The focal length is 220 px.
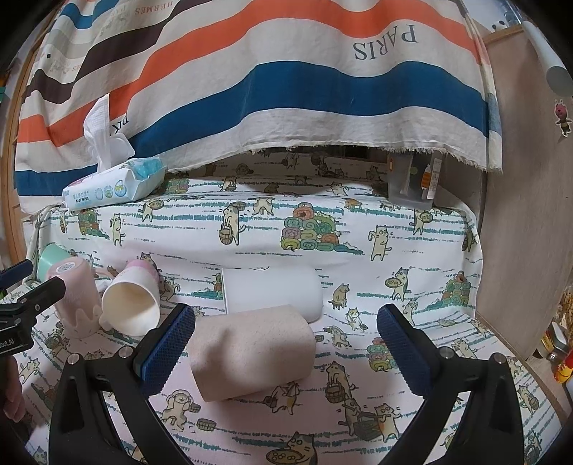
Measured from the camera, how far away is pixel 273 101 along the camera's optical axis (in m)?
0.212

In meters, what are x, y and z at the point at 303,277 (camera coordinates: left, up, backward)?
(-0.020, -0.042, -0.249)

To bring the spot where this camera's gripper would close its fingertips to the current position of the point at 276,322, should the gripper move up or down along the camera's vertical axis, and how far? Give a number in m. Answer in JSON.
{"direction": "down", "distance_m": 0.032}

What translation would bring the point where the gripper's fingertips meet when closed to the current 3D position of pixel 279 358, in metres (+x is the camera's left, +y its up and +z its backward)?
(0.007, -0.057, -0.029)

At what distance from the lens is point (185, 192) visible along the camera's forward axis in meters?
0.352

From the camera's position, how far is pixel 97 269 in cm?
29.3

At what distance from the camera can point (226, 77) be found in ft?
0.810

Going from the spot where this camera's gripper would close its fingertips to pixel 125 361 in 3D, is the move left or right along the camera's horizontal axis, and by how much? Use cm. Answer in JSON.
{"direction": "left", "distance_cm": 6.0}

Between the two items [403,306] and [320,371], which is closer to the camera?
[320,371]

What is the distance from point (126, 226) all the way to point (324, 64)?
360 mm

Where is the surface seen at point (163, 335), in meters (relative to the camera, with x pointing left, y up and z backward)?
(0.052, -0.040, -0.076)

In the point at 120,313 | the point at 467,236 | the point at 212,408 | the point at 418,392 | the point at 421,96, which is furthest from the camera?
the point at 467,236

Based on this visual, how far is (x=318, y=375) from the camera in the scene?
7.53 inches

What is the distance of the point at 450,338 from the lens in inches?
8.66

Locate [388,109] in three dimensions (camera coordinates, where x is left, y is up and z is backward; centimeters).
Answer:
(-13.8, 17.9, -23.5)

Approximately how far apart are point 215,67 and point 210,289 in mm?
345

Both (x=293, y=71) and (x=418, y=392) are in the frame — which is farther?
(x=293, y=71)

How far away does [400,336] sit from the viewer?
0.080 meters

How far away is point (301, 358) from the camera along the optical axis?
0.164m

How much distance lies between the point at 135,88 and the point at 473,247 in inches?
26.52

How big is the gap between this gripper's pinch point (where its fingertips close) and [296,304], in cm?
11.2

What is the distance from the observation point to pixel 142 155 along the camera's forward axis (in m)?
0.327

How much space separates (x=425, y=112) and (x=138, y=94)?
17.72 inches

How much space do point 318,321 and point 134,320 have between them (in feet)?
0.818

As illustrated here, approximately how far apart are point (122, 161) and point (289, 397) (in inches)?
18.20

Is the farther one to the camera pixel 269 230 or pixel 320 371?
pixel 269 230

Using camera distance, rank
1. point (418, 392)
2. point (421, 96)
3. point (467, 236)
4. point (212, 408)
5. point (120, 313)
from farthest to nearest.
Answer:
point (467, 236)
point (120, 313)
point (421, 96)
point (212, 408)
point (418, 392)
